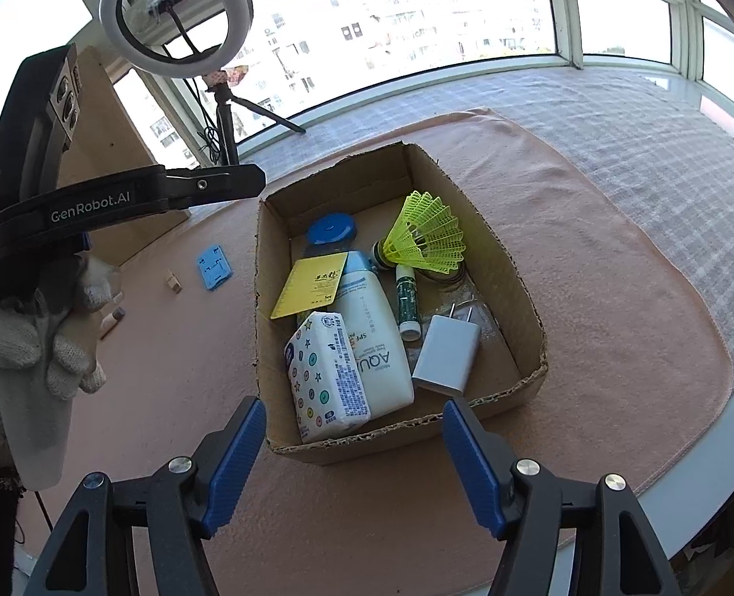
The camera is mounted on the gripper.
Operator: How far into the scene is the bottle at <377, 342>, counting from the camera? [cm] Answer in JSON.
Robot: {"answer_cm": 20.8}
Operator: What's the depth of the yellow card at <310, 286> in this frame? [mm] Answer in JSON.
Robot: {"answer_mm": 252}
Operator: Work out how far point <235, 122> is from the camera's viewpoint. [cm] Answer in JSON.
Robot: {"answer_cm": 54.4}
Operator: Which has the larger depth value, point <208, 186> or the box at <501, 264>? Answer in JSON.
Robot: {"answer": "box at <501, 264>"}
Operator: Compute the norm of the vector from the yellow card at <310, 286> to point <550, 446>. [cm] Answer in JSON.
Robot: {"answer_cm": 21.3}
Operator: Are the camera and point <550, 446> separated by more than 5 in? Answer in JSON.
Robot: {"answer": true}
